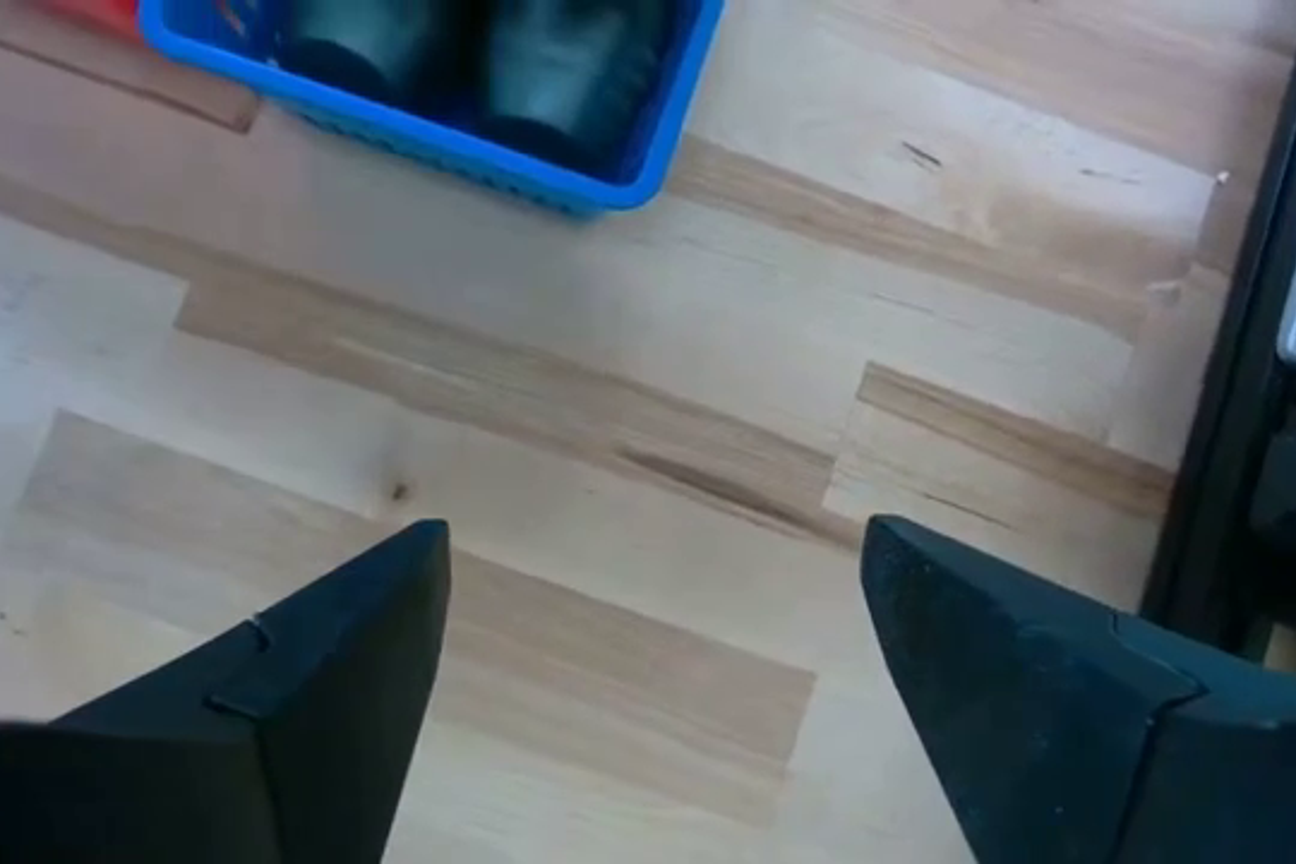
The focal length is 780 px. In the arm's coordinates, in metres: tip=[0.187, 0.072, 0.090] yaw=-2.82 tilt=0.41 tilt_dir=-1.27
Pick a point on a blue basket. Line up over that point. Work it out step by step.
Blue basket: at (217, 37)
Spot straight below the gripper: (637, 522)
Gap right in the picture ~ -0.096 m
Gap up in the picture ~ 0.109 m
Picture right, in the arm's axes = (cos(yaw), sin(yaw)) = (cos(-2.82), sin(-2.82)) = (-0.949, -0.316)
Picture up, in the arm's axes = (-sin(yaw), cos(yaw)) = (0.316, -0.949)
Move = gap right * picture right + gap up * picture up = -0.096 * (-0.949, -0.316) + 0.109 * (0.316, -0.949) = (0.126, -0.073) m
Target = tip + move = (0.187, 0.072) + (0.126, -0.073) = (0.313, -0.001) m
Distance to move = sqrt(0.126**2 + (-0.073)**2) = 0.146 m
Lined up already (within 0.02 m)? 0.146 >= 0.02, so no
